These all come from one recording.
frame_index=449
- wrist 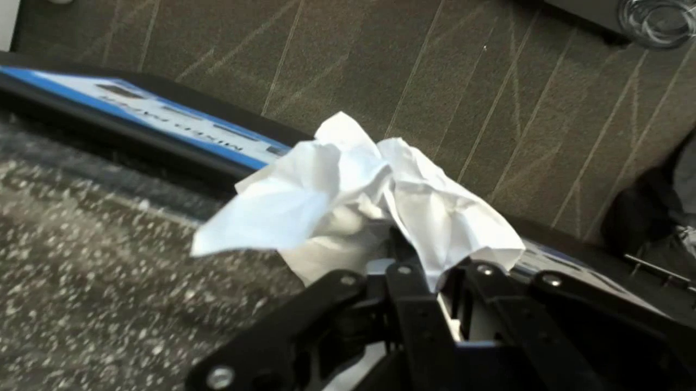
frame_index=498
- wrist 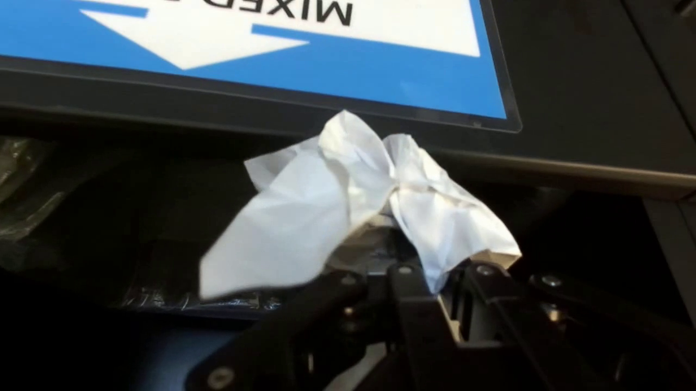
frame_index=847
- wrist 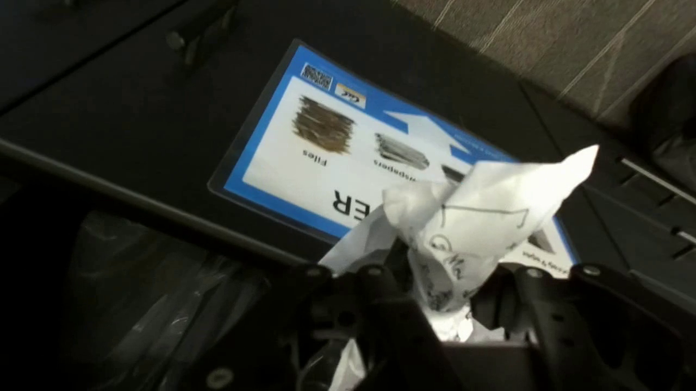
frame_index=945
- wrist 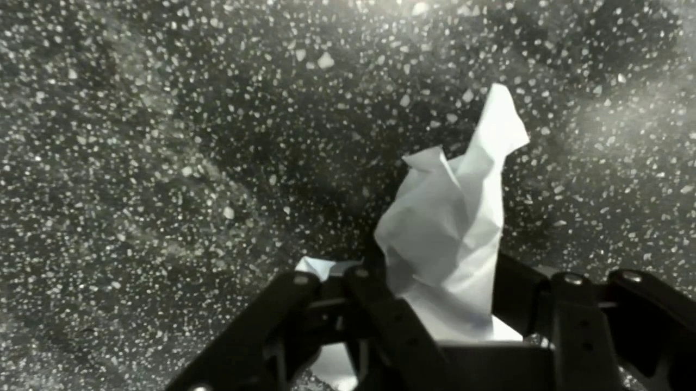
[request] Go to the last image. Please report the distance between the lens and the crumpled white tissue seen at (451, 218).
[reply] The crumpled white tissue seen at (451, 218) has a depth from the camera of 0.134 metres.
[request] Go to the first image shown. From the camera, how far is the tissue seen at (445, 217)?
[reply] The range from the camera to the tissue seen at (445, 217) is 0.147 metres.
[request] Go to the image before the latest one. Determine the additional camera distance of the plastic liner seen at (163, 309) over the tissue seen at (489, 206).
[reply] The plastic liner seen at (163, 309) is farther from the camera than the tissue seen at (489, 206) by 0.302 metres.
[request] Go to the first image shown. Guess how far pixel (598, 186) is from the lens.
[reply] From where the picture was taken, pixel (598, 186) is about 1.091 metres away.
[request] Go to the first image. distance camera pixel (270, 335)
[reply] The camera sees pixel (270, 335) at a depth of 0.095 metres.
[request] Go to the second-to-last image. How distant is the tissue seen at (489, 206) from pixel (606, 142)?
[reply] The estimated distance from the tissue seen at (489, 206) to pixel (606, 142) is 0.689 metres.
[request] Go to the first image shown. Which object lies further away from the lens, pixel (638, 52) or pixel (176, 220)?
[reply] Between pixel (638, 52) and pixel (176, 220), the more distant from the lens is pixel (638, 52).
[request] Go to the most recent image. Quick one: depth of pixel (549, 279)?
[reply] The range from the camera to pixel (549, 279) is 0.124 metres.
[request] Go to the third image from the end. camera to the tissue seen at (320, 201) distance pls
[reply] In camera coordinates, the tissue seen at (320, 201) has a depth of 0.143 metres.
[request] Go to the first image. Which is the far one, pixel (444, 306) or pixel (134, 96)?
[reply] When pixel (444, 306) and pixel (134, 96) are compared by camera distance, the farther is pixel (134, 96).
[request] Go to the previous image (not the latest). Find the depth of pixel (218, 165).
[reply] Pixel (218, 165) is at a depth of 0.213 metres.
